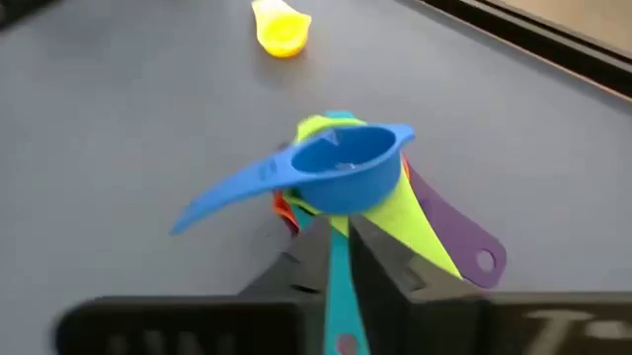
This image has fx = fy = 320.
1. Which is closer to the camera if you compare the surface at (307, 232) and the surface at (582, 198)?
The surface at (307, 232) is nearer the lens.
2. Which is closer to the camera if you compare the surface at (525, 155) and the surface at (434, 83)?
The surface at (525, 155) is nearer the lens.
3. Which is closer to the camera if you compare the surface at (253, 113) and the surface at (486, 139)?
The surface at (486, 139) is nearer the lens.
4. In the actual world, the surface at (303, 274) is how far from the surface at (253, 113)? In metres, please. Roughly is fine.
Around 0.27m, point to point.
